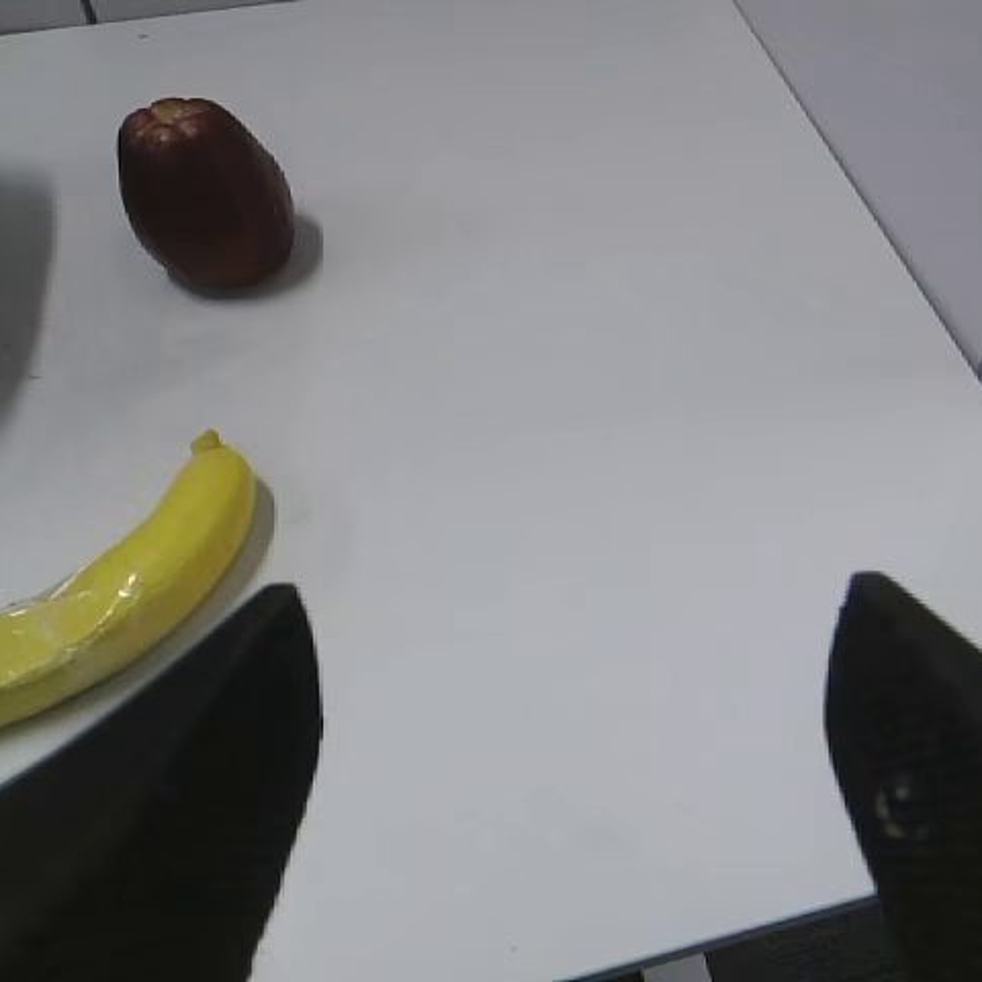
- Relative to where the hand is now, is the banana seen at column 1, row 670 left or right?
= left
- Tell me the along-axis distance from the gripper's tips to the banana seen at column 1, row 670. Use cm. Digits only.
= 17.9
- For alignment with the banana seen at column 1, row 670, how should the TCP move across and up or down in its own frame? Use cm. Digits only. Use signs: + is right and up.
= [-18.8, -12.9]
